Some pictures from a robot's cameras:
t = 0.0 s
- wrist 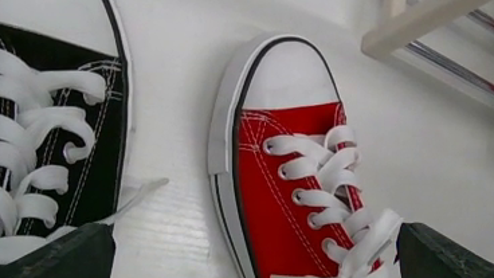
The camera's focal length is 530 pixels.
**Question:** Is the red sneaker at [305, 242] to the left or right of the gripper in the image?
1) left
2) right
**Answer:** 2) right

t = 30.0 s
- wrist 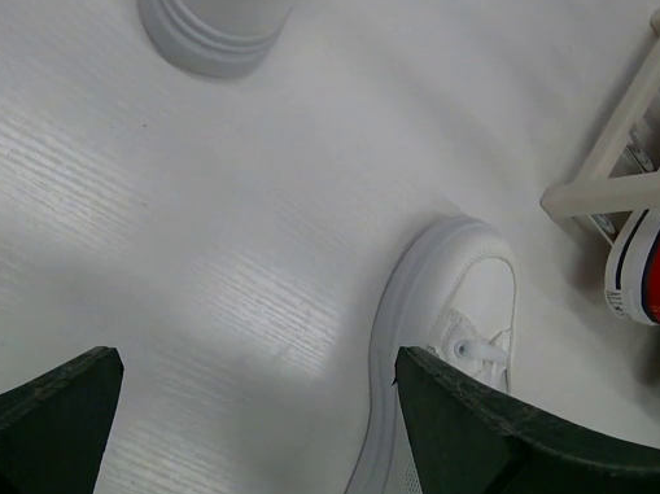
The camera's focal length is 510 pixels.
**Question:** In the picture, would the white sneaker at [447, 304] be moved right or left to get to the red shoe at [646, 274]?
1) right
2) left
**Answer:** 1) right

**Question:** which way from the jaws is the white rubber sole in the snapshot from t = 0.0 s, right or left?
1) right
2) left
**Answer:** 2) left

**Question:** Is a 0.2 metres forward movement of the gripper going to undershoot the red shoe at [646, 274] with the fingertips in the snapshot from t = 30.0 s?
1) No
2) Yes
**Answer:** 1) No

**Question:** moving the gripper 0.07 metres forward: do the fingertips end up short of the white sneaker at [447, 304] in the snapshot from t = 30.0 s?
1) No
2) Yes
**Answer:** 2) Yes

